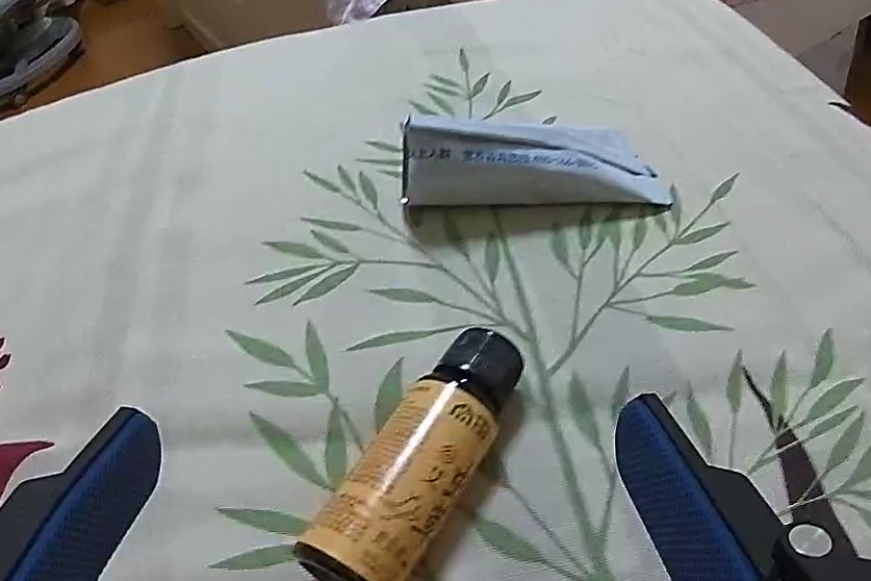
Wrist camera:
Quick check: is the flattened silver wrapper too wide for fingers that open to 1 cm?

Yes

If the robot picked up the flattened silver wrapper and set it down at the small amber bottle, would the object move farther from the camera or closer to the camera?

Closer

From the flattened silver wrapper, which vertical direction in the image leads to the small amber bottle? Say up or down.

Down

